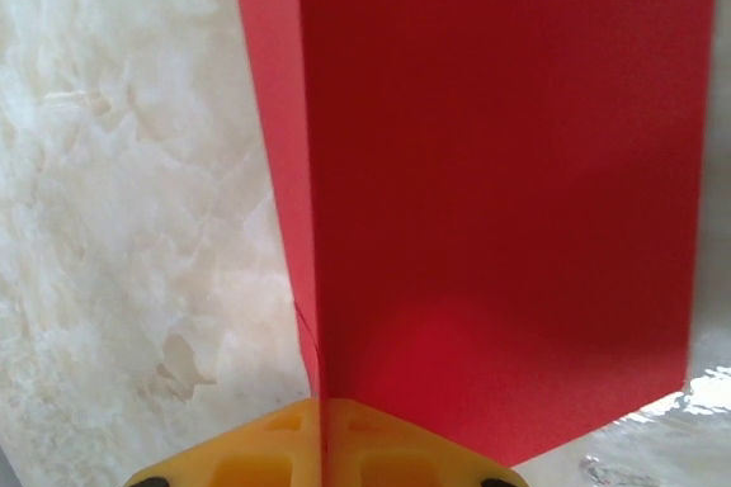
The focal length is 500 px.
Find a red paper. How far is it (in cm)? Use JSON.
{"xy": [484, 128], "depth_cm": 8.9}
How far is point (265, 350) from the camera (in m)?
0.17
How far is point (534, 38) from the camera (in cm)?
8.0
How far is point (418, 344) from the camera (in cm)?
11.1
